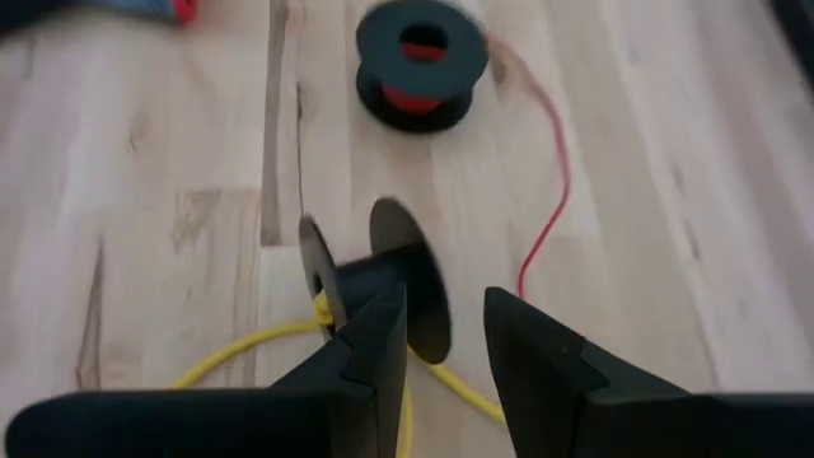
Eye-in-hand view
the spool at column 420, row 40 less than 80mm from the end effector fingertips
no
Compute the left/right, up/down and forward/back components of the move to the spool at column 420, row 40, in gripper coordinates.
5mm left / 74mm up / 137mm forward
